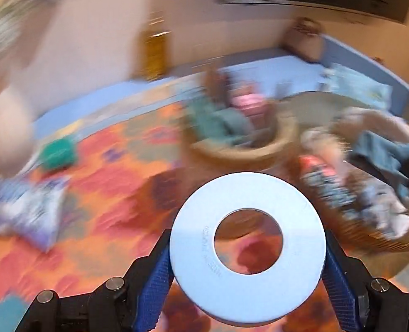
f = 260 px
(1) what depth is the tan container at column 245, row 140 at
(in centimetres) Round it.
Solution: Roughly 20 cm.
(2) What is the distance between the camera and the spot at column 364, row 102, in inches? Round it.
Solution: Roughly 16 in.
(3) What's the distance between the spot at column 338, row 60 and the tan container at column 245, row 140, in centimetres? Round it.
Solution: Roughly 51 cm.
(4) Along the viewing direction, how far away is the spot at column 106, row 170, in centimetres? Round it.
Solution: Roughly 31 cm.
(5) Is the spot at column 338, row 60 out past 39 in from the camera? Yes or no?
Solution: No.
